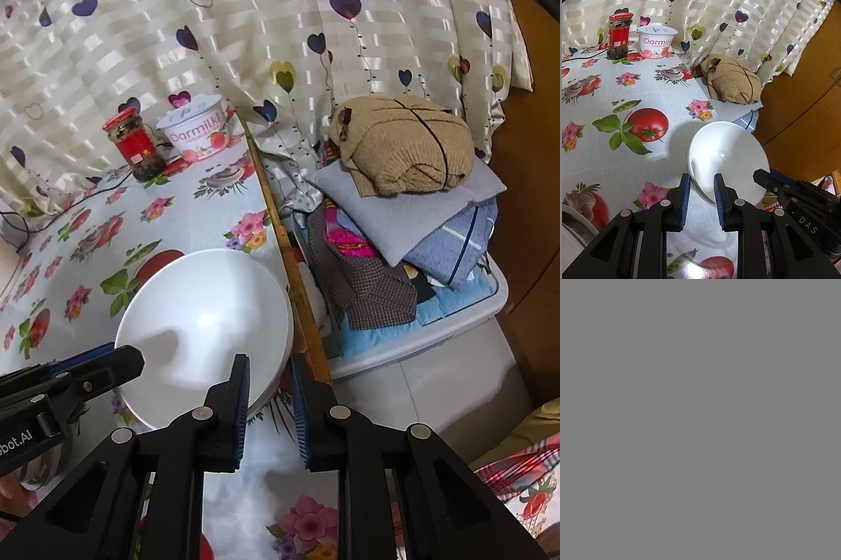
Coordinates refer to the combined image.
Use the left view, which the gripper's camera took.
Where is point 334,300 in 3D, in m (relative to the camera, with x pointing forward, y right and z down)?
(0.516, 0.109, 0.041)

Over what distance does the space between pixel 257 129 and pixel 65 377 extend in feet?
1.656

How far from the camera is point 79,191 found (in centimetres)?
49.8

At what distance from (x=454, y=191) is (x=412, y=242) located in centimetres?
15.1

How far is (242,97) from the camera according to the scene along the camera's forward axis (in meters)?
0.390

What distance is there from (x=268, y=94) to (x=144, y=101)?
0.244 metres

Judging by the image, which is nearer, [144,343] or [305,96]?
[144,343]

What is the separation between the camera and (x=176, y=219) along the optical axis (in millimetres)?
302

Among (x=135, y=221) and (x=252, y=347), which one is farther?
(x=135, y=221)

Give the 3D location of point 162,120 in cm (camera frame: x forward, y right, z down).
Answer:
(35.7, -19.3, -27.4)

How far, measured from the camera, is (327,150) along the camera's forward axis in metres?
0.560

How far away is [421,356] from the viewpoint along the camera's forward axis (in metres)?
0.774

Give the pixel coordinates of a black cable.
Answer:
(27, 230)

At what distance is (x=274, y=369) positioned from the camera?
120mm

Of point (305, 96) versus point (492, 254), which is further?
point (492, 254)

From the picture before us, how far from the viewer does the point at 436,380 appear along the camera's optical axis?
28.26 inches

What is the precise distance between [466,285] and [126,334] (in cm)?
59.2

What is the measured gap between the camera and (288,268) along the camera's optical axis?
0.678 feet
